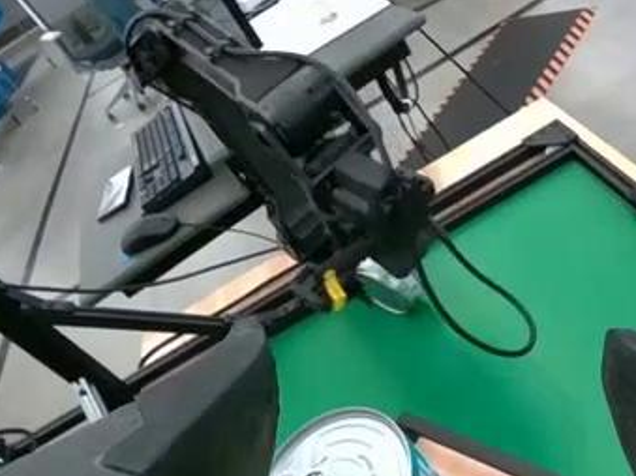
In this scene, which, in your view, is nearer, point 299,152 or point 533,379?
point 299,152

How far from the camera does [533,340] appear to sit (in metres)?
0.631

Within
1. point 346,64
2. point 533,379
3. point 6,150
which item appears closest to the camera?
point 533,379

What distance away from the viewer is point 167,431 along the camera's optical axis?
7.0cm

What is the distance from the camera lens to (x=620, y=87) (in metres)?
2.165

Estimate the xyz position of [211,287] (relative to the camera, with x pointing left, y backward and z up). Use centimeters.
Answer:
(18.4, -109.8, -8.8)

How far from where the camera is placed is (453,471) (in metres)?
0.422

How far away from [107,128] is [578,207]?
4.611m

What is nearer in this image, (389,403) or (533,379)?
(533,379)

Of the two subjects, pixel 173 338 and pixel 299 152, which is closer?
pixel 299 152

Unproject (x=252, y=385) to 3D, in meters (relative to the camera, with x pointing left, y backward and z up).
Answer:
(0.010, -0.095, -0.023)

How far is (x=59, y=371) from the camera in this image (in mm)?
830

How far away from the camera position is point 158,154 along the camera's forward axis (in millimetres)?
1320

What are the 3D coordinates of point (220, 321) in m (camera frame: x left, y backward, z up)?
(0.134, -0.872, -0.117)

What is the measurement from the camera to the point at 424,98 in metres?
2.830

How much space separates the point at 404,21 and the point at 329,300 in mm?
674

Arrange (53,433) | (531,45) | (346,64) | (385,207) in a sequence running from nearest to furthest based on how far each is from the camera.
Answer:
(385,207) → (53,433) → (346,64) → (531,45)

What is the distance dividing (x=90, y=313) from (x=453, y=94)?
2249 mm

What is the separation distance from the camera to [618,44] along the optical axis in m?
2.365

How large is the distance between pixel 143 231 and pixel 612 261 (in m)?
0.788

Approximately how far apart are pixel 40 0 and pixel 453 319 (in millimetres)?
5067

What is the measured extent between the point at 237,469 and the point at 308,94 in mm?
427

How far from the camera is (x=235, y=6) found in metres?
0.959
